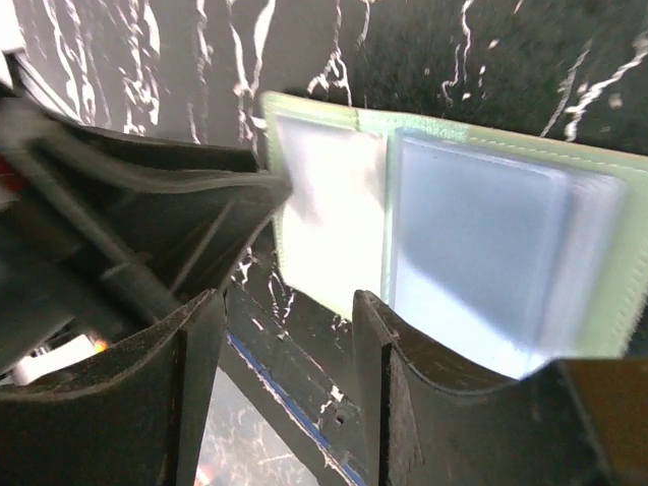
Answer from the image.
### Range to pixel (69, 195)? Use centimetres. Digits only.
12.3

### Can you tell how far pixel (83, 21) is from the camera? Use centimetres. Digits only.
32.6

### Tell me which of pixel (609, 311) and pixel (372, 385) sits nearer to the lens.
pixel (372, 385)

### Need depth of pixel (131, 154) from the camera. Use centimetres. Digits only.
17.6

### distance from camera to pixel (93, 298)? Use centimetres. Digits only.
14.0

### So is pixel (203, 339) further from the camera than 5 cm, would you say? (yes/no)
Yes.

